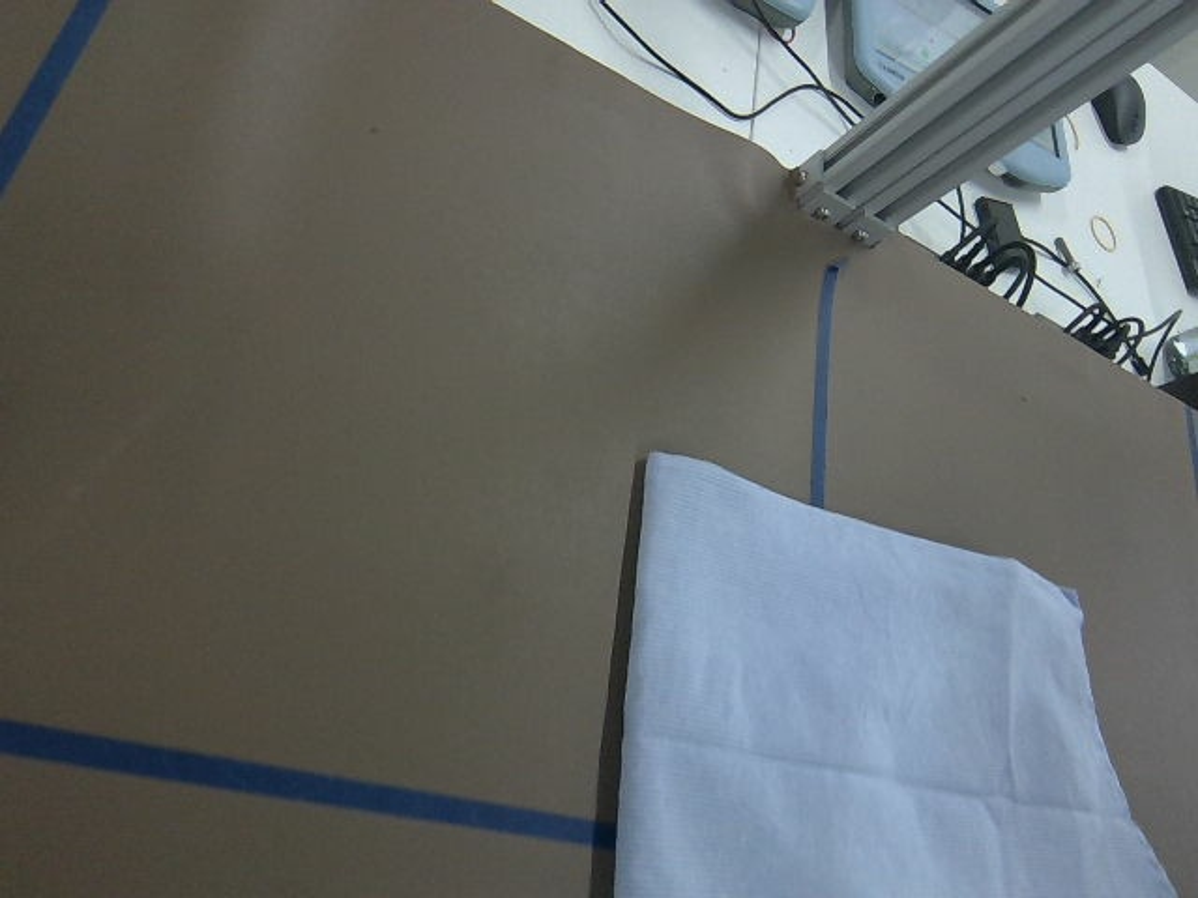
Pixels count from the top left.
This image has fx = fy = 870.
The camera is 33.2 cm above the tabletop.
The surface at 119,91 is 0.0 cm above the tabletop.
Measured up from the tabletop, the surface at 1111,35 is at 18.3 cm.
